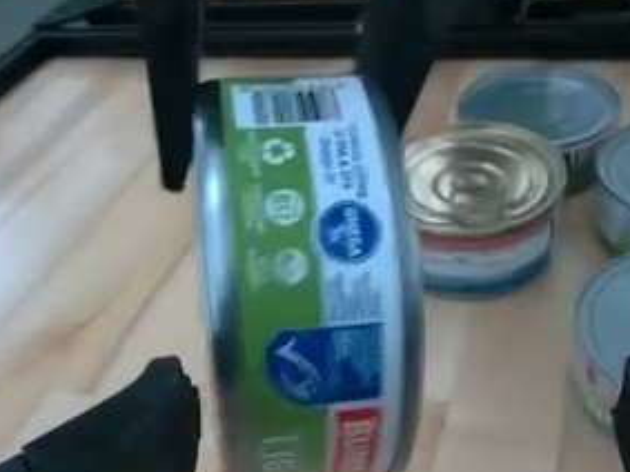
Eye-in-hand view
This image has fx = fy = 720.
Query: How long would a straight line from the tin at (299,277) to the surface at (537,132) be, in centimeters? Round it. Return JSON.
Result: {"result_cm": 29}
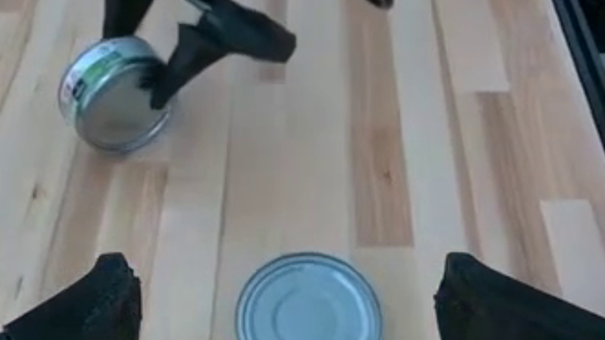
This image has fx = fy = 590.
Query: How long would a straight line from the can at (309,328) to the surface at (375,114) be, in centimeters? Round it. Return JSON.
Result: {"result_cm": 20}
